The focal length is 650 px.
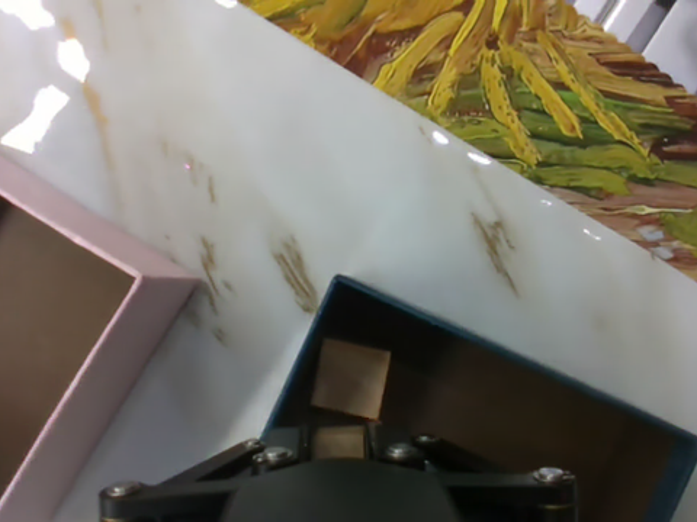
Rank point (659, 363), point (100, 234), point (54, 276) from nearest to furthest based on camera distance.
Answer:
point (100, 234) → point (659, 363) → point (54, 276)

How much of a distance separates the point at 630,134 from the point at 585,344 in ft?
0.333

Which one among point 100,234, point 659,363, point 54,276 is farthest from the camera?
point 54,276

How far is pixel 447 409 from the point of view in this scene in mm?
309

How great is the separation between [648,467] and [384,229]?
15.4 centimetres

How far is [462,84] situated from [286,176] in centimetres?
9.6

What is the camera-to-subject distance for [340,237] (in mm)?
318

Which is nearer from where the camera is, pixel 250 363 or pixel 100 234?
pixel 100 234

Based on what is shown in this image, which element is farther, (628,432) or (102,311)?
(102,311)

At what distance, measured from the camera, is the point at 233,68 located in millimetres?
325

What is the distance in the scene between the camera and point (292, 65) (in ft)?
1.059

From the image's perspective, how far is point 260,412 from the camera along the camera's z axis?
12.54 inches

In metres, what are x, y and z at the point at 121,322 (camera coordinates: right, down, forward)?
(-0.087, 0.024, 0.253)

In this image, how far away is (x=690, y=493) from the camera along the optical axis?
30.3 cm

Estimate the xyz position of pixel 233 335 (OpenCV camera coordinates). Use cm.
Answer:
(-5.6, 3.7, 32.1)

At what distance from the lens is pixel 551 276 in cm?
31.0

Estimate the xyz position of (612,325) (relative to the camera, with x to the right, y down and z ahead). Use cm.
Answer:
(12.3, 3.0, 30.7)

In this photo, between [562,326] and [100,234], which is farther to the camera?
[562,326]

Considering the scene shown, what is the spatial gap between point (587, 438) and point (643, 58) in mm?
181

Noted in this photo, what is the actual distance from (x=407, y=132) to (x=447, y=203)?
0.040 m

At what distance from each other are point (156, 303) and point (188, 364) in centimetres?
5.3

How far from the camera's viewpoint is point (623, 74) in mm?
312

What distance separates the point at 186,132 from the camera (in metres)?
0.326
